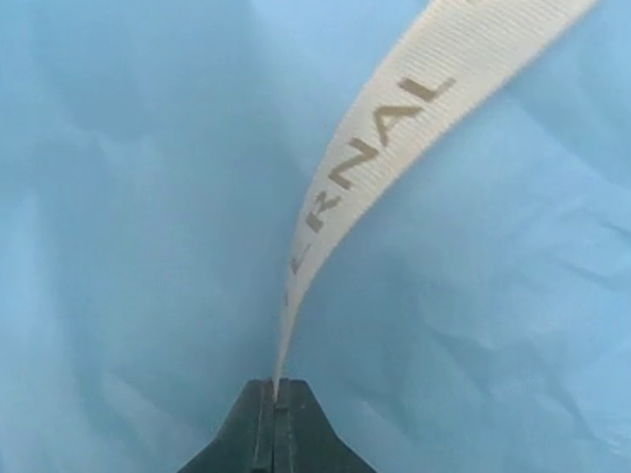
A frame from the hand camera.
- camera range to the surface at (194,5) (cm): 15.8
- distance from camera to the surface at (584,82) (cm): 14.9
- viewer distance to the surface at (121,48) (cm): 16.3
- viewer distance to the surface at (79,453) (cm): 17.7
